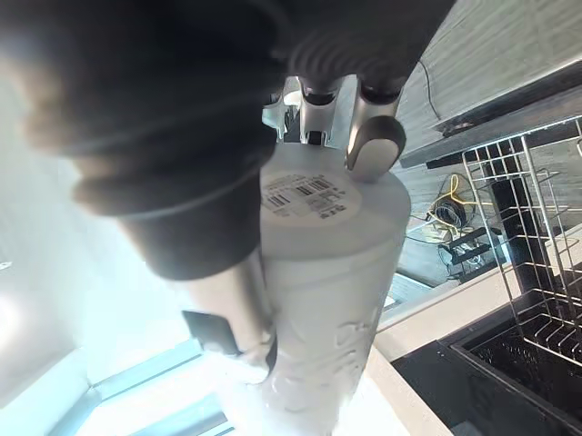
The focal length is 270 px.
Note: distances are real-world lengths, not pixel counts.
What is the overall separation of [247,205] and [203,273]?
0.02 meters

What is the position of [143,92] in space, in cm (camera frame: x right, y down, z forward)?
(-2.1, -2.0, 4.1)

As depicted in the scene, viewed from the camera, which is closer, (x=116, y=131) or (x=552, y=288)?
(x=116, y=131)

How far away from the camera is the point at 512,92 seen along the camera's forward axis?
21.9cm

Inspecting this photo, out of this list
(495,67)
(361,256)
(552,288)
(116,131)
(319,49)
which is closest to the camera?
(116,131)

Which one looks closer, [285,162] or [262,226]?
[262,226]

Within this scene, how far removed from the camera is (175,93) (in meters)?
0.04

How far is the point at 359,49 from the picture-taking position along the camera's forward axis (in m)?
0.07

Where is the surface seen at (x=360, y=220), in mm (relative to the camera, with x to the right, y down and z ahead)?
(27, -3, 96)

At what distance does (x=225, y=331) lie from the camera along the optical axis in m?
0.07

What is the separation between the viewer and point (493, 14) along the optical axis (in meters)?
0.72

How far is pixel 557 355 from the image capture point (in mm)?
352

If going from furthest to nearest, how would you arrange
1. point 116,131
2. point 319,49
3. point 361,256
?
1. point 361,256
2. point 319,49
3. point 116,131

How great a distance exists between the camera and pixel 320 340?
97 mm

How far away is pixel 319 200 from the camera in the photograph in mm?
107

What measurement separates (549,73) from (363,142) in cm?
19.9

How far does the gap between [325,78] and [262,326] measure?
0.236 ft

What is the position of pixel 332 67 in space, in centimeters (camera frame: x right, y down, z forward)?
(1.3, -4.2, 7.2)

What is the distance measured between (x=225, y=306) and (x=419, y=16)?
8.1 centimetres

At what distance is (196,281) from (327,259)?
0.04 metres

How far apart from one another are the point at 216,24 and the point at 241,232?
0.04m

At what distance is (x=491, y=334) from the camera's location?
1.398 ft

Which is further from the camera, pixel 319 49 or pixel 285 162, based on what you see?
pixel 285 162
